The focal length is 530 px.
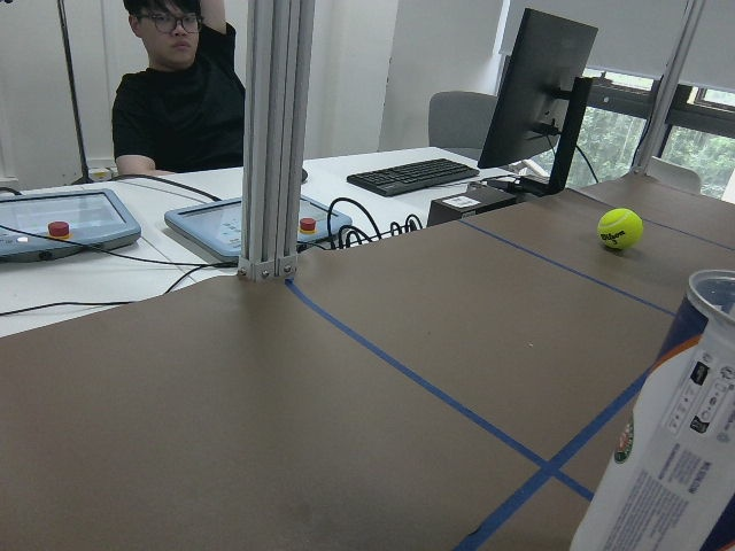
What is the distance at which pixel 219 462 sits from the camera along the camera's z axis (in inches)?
15.21

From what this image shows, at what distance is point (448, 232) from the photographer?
2.838ft

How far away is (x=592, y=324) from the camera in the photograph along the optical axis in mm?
649

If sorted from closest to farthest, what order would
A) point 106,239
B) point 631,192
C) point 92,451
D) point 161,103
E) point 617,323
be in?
1. point 92,451
2. point 617,323
3. point 106,239
4. point 631,192
5. point 161,103

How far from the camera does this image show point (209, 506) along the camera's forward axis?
352 millimetres

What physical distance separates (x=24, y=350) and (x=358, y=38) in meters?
2.277

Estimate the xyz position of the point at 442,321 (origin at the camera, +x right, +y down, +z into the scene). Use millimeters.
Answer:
(86, 50, 608)

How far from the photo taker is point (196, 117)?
149.6 cm

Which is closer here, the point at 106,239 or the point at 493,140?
the point at 106,239

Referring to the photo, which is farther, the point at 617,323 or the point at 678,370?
the point at 617,323

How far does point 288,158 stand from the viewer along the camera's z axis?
58.9cm

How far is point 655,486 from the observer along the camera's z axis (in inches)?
10.29

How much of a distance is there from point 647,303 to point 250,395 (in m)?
0.552

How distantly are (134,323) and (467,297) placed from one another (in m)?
0.383

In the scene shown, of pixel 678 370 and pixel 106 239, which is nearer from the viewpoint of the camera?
pixel 678 370

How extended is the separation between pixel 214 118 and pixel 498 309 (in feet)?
3.858

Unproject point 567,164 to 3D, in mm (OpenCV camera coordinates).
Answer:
(484, -273, 1288)

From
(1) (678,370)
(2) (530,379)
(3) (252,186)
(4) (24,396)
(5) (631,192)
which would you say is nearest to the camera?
(1) (678,370)

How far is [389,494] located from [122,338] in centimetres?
29.3

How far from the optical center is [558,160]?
1.285 m

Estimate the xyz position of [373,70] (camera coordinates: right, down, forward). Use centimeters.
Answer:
(2.8, -94.0, 241.5)

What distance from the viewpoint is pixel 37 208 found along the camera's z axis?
36.22 inches

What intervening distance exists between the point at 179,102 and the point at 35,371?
119.0cm
